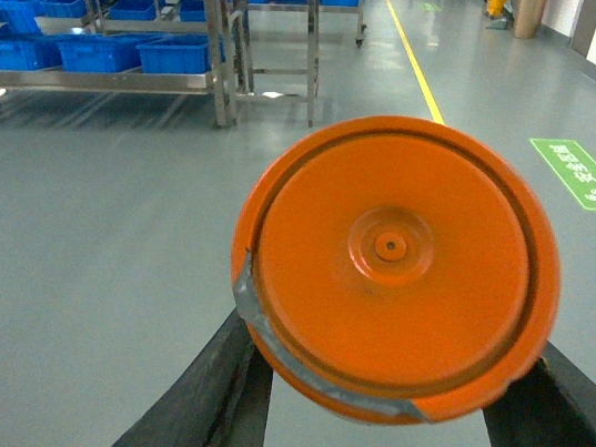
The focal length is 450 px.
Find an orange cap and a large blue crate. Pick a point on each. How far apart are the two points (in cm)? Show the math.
Orange cap: at (405, 270), depth ~ 6.9 cm
Large blue crate: at (16, 52), depth ~ 239.3 cm
Offset in the image plane ~ 181.4 cm
Depth offset = 239.3 - 6.9 = 232.4 cm
Total distance = sqrt(offset in the image plane**2 + depth offset**2) = sqrt(181.4**2 + 232.4**2) = 294.8 cm
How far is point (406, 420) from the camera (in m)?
0.064
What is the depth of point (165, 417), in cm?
6.2
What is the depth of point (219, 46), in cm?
236.9
